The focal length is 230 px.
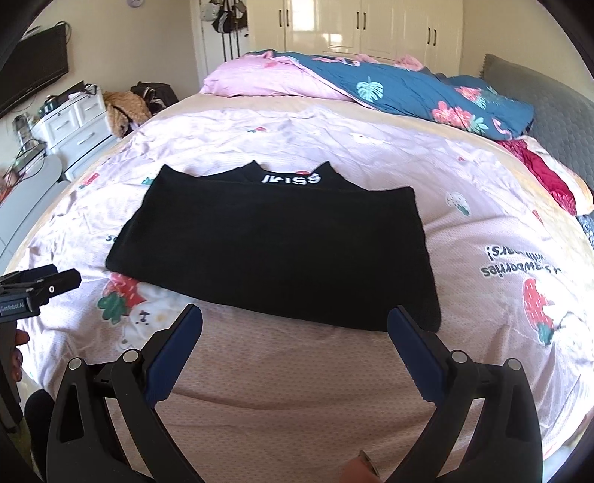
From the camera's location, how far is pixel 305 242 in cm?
27.1

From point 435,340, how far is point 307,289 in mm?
161

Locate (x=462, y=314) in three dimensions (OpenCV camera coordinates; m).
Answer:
(0.188, 0.082, 0.200)

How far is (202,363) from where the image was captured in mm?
178

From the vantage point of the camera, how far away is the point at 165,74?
1858mm

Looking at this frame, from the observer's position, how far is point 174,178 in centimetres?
34.5

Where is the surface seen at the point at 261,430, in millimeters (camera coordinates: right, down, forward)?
(-28, 149, 133)

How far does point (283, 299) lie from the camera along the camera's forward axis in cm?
22.1

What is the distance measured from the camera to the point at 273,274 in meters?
0.239

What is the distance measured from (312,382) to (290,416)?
36 millimetres

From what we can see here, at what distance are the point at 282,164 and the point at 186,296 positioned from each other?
0.290m

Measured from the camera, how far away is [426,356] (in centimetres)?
6.8

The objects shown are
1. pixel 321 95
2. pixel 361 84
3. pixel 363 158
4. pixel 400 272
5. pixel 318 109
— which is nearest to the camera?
pixel 400 272

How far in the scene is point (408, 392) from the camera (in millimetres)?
148

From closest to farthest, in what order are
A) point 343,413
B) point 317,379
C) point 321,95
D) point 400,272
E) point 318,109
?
point 343,413 < point 317,379 < point 400,272 < point 318,109 < point 321,95

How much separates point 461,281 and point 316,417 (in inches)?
9.20

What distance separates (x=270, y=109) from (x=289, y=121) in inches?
9.09

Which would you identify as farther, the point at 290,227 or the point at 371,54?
the point at 371,54

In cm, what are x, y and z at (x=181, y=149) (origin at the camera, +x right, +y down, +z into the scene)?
(-28.7, -22.9, 48.6)

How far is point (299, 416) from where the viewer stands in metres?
0.142

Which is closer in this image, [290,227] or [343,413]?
[343,413]

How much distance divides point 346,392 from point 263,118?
2.174 ft

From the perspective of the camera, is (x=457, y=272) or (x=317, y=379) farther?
(x=457, y=272)
